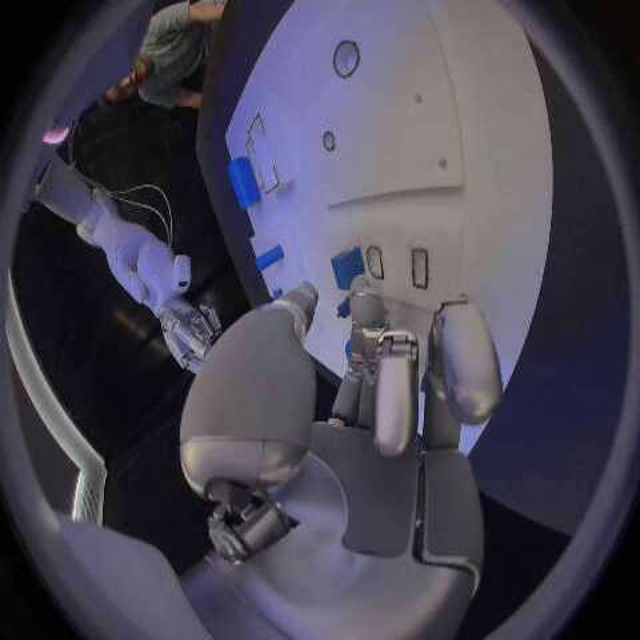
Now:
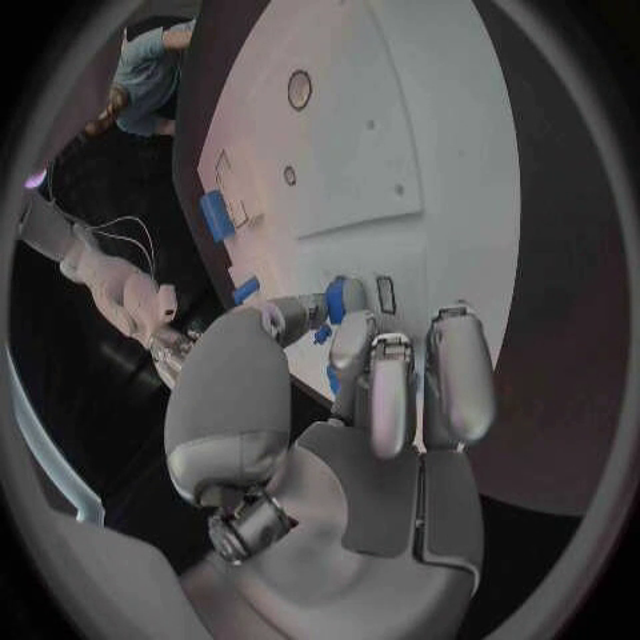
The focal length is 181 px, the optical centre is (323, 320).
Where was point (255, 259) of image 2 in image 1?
[280, 227]
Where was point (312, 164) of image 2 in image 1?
[354, 131]
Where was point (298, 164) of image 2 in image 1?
[338, 131]
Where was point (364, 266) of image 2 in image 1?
[399, 237]
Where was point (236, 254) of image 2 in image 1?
[260, 221]
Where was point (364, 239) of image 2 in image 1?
[402, 210]
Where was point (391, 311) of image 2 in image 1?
[423, 285]
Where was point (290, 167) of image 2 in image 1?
[329, 132]
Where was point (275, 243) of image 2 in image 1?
[305, 210]
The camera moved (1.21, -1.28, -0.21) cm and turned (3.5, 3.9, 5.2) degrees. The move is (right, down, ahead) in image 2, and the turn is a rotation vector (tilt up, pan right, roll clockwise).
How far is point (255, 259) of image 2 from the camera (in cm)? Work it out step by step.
Same point in image 1: (280, 227)
Lens distortion: too large to triangulate
Depth ≈ 22.9 cm
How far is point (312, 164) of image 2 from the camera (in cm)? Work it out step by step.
Same point in image 1: (354, 131)
Lens distortion: too large to triangulate
Depth ≈ 10.2 cm
